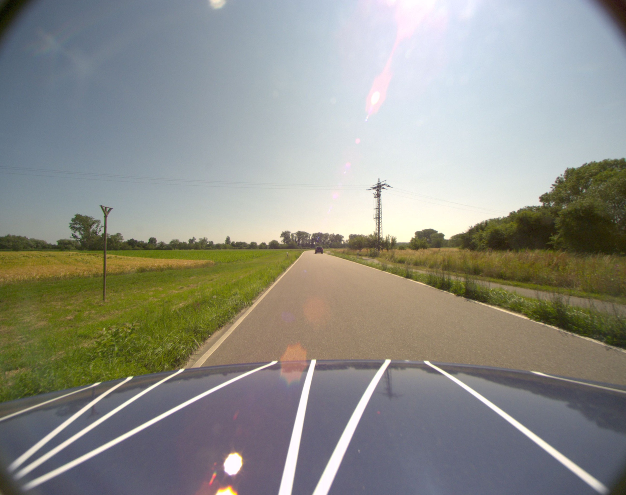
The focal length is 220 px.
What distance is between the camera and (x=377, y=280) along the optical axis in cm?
1063

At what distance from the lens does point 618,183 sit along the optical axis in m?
28.3

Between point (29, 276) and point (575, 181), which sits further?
point (575, 181)

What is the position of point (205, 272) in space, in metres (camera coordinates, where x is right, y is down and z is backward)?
(-9.75, 1.97, -19.64)

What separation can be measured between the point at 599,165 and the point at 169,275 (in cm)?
6705

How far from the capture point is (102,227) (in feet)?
29.4

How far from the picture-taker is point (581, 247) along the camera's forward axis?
2904 cm

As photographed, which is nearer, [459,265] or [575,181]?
[459,265]

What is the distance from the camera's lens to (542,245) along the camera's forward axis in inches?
1462

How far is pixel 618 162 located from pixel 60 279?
73.2 meters

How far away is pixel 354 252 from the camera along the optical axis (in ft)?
160

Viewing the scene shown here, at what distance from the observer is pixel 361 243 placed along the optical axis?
206 feet

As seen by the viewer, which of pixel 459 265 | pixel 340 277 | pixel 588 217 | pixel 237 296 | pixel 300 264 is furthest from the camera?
pixel 588 217

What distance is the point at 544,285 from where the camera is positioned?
28.0ft

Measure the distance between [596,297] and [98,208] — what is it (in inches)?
708

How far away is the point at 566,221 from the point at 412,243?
31.6 m

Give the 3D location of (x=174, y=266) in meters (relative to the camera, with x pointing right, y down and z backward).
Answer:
(-13.13, 1.56, -20.74)

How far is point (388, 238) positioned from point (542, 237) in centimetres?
3048

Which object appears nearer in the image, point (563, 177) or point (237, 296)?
point (237, 296)

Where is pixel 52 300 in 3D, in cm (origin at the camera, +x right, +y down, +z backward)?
(-1195, 230, -1005)

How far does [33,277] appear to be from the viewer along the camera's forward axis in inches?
536

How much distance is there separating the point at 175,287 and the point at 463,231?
63202mm

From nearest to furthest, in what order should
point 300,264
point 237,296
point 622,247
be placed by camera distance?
point 237,296
point 300,264
point 622,247
